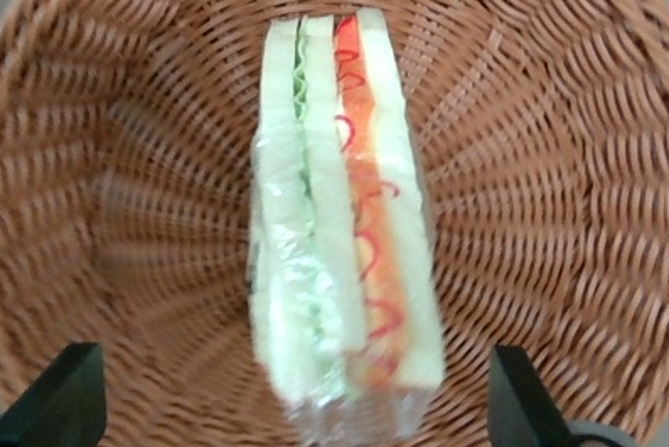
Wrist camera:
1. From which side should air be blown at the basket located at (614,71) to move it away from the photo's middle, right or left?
left
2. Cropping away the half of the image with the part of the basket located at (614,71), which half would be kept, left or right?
left
